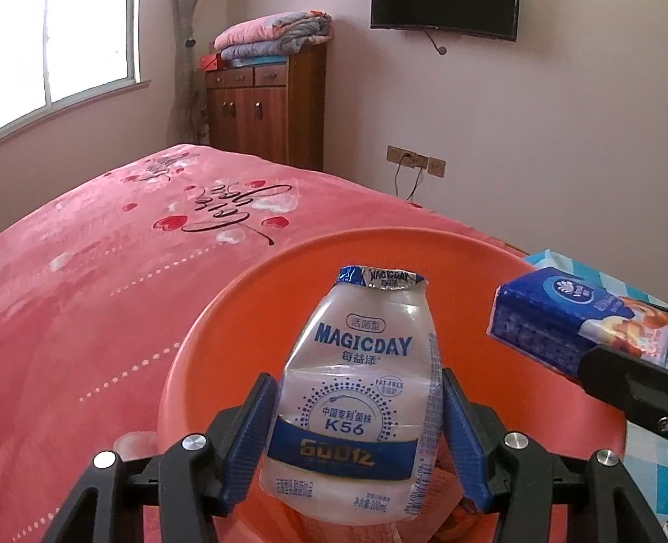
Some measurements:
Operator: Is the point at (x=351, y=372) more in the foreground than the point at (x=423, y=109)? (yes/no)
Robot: yes
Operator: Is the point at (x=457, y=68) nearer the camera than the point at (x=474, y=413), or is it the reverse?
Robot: the point at (x=474, y=413)
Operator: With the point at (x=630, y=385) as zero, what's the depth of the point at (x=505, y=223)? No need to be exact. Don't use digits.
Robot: one hundred thirty-seven centimetres
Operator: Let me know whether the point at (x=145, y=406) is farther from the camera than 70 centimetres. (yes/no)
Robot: no
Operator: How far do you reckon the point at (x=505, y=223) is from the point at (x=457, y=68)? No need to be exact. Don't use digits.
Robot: seventy-nine centimetres
